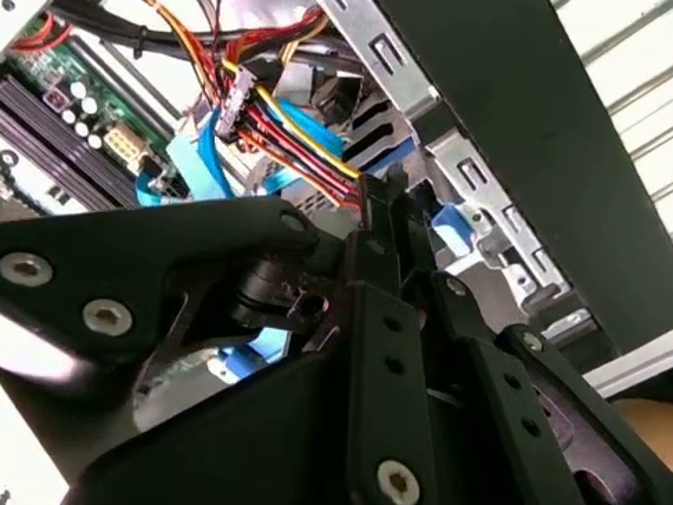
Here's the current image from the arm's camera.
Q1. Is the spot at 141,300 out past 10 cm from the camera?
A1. no

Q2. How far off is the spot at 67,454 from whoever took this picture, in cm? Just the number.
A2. 6.6

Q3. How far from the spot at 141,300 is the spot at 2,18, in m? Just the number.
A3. 0.122

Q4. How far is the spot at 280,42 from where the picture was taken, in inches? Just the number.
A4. 9.3

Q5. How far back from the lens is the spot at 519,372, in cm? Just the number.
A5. 9.8

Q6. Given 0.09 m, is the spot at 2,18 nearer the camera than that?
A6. no

